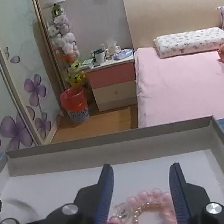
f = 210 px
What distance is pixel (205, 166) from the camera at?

It's roughly 0.7 feet from the lens.

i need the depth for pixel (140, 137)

Close to 0.9 feet.

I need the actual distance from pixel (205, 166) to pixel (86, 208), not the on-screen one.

Approximately 0.6 feet.

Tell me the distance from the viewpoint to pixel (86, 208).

Close to 0.3 feet.

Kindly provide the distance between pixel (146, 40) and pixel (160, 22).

Straight line: 0.8 feet.

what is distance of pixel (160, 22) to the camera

Roughly 6.1 feet from the viewpoint.

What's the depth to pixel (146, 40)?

Approximately 6.4 feet.

